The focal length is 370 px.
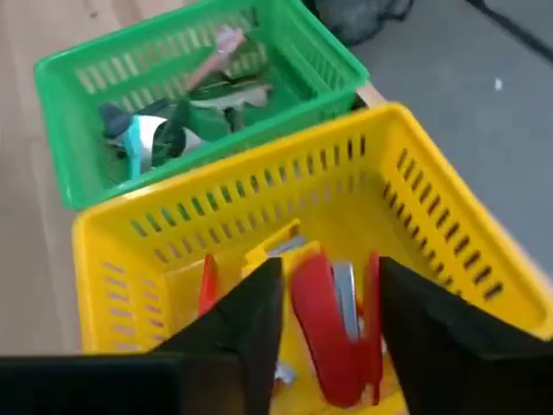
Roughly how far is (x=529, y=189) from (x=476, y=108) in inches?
14.39

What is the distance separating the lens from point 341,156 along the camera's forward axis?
18.4 centimetres

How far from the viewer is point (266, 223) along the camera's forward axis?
7.99 inches

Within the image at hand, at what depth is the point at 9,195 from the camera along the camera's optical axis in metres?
0.248

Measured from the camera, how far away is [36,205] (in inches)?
9.47

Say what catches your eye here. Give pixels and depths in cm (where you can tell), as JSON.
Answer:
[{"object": "red stapler", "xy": [325, 329]}, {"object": "yellow basket", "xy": [429, 219], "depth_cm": 16.9}, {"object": "green basket", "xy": [303, 58], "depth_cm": 23.1}]

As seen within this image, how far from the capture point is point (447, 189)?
153 mm

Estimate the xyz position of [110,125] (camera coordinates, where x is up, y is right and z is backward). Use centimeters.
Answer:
(4.7, -9.5, -22.0)

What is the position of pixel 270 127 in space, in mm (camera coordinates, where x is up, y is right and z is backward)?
(38, -3, -176)

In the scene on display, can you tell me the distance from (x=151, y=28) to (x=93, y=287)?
16.0 centimetres

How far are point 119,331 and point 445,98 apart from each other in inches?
57.95

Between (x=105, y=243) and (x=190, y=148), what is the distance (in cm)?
7.8

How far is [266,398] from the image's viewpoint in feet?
0.263

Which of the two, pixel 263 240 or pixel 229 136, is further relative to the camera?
pixel 263 240

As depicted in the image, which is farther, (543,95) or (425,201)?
(543,95)

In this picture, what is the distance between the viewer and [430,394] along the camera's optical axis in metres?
0.071

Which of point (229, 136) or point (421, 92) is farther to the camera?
point (421, 92)

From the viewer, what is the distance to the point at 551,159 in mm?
1172
